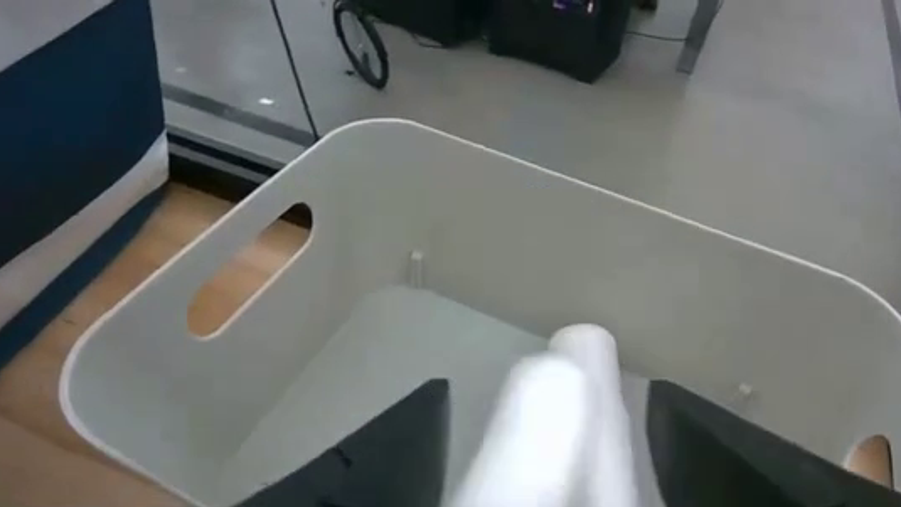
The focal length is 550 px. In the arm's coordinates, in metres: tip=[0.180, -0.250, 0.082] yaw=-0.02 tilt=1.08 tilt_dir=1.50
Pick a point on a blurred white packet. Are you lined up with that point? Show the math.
Blurred white packet: at (514, 453)
Spot straight below the gripper: (523, 506)
Error right in the picture ~ -0.001 m
Error up in the picture ~ 0.016 m
Picture right, in the arm's axes = (cos(yaw), sin(yaw)) = (cos(-0.02), sin(-0.02)) = (1.000, -0.020)
Picture up, in the arm's axes = (-sin(yaw), cos(yaw)) = (0.020, 1.000)
Move = error right * picture right + error up * picture up = -0.001 * (1.000, -0.020) + 0.016 * (0.020, 1.000) = (-0.001, 0.016) m
Target = tip + move = (0.180, -0.250) + (-0.001, 0.016) = (0.179, -0.234) m
Distance to move = sqrt((-0.001)**2 + 0.016**2) = 0.016 m
Lined up (within 0.02 m)? 0.016 < 0.02, so yes
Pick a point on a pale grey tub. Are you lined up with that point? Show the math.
Pale grey tub: at (475, 219)
Spot straight below the gripper: (523, 506)
Error right in the picture ~ -0.018 m
Error up in the picture ~ 0.113 m
Picture right, in the arm's axes = (cos(yaw), sin(yaw)) = (cos(-0.02), sin(-0.02)) = (1.000, -0.020)
Picture up, in the arm's axes = (-sin(yaw), cos(yaw)) = (0.020, 1.000)
Move = error right * picture right + error up * picture up = -0.018 * (1.000, -0.020) + 0.113 * (0.020, 1.000) = (-0.016, 0.113) m
Target = tip + move = (0.180, -0.250) + (-0.016, 0.113) = (0.164, -0.137) m
Distance to move = sqrt((-0.016)**2 + 0.113**2) = 0.114 m
Lined up (within 0.02 m)? 0.114 >= 0.02, so no
